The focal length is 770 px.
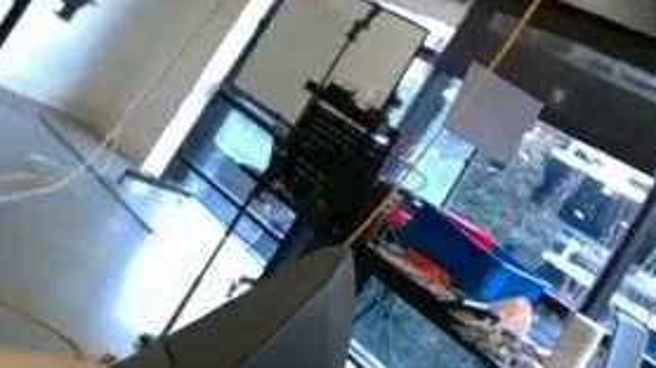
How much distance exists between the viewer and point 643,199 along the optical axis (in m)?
3.455

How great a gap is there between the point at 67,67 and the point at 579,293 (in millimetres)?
3149

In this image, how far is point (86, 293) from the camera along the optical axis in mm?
3195

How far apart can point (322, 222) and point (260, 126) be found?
6.979 ft

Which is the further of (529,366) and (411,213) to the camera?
(411,213)

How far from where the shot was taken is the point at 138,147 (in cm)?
500.9

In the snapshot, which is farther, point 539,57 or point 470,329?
point 539,57

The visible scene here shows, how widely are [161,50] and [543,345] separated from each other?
3.223 meters

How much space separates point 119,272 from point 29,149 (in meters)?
1.258

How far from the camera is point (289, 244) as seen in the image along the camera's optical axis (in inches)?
120.77

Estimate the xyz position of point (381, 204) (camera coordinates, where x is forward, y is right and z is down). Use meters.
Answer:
(2.655, 0.190, 0.068)

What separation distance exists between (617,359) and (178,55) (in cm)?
325.2

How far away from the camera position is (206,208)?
4854 millimetres

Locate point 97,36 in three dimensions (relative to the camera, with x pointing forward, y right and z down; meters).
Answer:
(4.716, -1.287, -0.856)

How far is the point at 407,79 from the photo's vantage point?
13.595 ft

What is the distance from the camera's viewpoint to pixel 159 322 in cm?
331.1

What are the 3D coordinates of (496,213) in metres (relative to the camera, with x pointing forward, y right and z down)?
(3.829, 0.861, 0.153)

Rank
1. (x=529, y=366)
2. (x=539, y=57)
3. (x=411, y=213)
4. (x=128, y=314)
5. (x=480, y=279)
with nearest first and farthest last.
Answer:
1. (x=529, y=366)
2. (x=480, y=279)
3. (x=411, y=213)
4. (x=128, y=314)
5. (x=539, y=57)

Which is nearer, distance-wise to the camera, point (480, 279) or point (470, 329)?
point (470, 329)

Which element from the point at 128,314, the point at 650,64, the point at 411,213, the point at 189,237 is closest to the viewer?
the point at 411,213

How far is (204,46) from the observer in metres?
4.985

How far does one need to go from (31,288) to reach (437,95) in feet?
6.951

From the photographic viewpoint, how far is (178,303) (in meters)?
3.597
